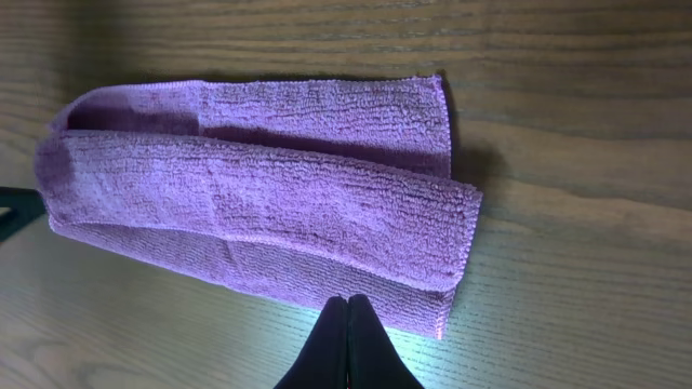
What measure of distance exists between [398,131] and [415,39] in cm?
4.5

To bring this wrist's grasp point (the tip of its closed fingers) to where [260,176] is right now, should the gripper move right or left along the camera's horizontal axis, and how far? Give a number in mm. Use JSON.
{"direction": "left", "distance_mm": 43}

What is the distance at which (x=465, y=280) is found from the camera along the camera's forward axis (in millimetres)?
184

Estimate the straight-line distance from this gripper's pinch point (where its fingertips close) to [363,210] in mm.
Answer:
74

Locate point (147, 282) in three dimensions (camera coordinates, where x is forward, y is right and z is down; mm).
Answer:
(281, -157, 72)

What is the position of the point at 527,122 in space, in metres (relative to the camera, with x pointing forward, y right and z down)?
(0.158, 0.083, -0.032)

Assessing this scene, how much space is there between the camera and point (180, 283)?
0.875ft

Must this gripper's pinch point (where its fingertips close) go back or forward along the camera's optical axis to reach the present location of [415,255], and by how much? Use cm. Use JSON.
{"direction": "forward", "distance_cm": 6.1}

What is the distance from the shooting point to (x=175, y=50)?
0.722ft

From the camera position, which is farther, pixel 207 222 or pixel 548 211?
pixel 207 222

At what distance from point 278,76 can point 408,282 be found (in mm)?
131

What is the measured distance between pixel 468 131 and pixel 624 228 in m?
0.079

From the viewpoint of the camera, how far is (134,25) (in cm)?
22.8

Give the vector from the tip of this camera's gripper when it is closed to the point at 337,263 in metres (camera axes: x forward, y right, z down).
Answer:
(0.092, -0.002, 0.002)

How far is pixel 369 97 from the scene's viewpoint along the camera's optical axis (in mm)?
171

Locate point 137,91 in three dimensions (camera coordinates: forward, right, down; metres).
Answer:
(0.230, -0.135, -0.067)

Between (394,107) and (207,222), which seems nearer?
(394,107)

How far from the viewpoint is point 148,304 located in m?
0.286

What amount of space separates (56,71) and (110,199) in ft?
0.407

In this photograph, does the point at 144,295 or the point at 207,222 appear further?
the point at 144,295

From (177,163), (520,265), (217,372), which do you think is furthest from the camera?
(217,372)

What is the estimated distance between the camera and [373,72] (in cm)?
17.8

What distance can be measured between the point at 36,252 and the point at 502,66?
421 mm

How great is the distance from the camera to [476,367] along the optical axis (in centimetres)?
19.2

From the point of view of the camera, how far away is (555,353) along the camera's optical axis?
17.5 cm

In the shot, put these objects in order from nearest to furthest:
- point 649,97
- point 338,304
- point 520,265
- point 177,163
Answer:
point 338,304
point 649,97
point 520,265
point 177,163

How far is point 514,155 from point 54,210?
0.961 ft
